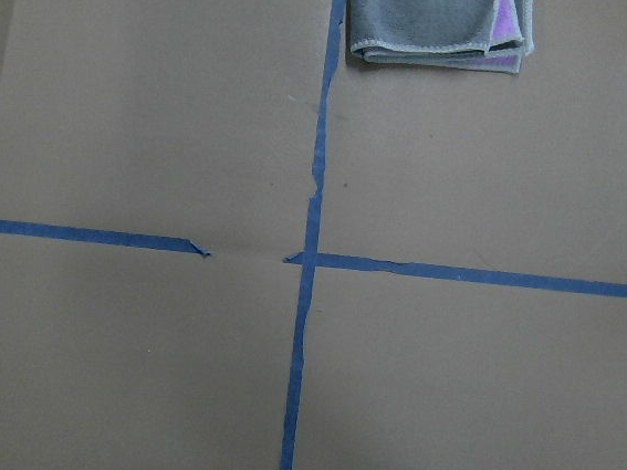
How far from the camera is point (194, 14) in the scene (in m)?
0.380

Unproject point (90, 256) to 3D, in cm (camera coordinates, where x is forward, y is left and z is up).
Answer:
(37.4, 16.4, -1.5)

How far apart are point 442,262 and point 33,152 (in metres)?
0.313

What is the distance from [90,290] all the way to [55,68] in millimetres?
166

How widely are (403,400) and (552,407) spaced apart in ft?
0.366

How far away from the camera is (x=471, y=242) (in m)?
0.382

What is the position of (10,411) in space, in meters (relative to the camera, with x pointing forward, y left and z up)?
(0.370, 0.221, -0.129)

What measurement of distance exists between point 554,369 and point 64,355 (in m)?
0.361

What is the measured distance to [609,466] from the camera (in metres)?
0.381

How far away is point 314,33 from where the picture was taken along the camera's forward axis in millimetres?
382

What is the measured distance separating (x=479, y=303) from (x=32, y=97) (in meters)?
0.364

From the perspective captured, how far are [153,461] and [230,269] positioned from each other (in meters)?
0.151

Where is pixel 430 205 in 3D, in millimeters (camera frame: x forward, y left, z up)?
(382, -87, 22)

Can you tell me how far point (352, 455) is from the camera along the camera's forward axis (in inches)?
14.82

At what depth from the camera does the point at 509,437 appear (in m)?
0.380

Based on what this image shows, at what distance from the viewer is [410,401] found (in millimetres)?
378

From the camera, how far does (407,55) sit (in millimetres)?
371

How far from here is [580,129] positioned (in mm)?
386
